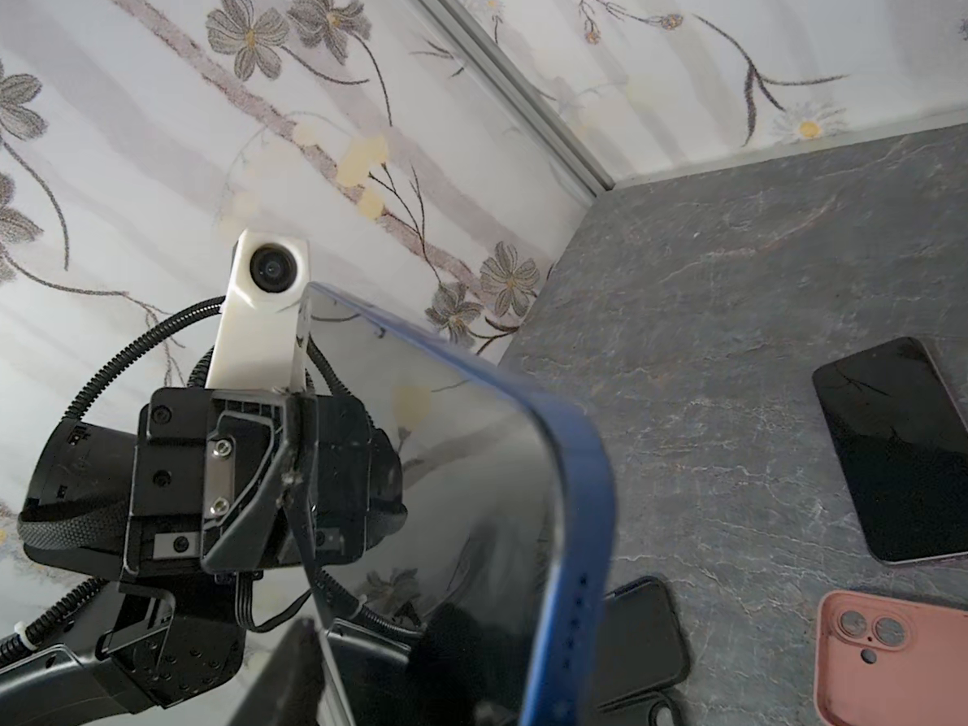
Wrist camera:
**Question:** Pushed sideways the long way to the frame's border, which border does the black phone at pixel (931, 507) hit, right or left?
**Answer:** Left.

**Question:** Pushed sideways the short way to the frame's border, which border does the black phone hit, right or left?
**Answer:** Right.

